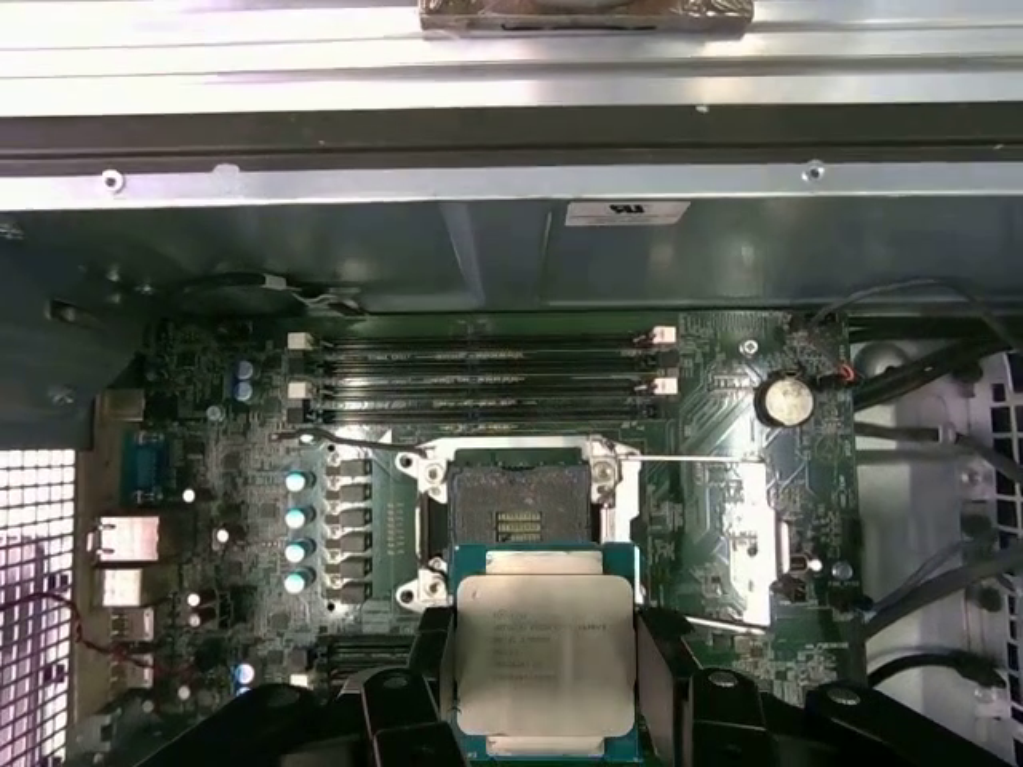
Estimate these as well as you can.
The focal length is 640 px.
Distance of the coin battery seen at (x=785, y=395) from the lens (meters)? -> 0.26 meters or so.
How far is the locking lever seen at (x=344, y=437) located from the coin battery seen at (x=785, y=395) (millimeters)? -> Somewhere around 185 millimeters.
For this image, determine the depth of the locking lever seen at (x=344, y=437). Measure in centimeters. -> It's about 27 centimeters away.
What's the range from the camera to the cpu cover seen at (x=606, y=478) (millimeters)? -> The cpu cover seen at (x=606, y=478) sits about 259 millimeters away.
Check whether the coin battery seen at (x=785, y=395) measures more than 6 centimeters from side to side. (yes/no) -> No
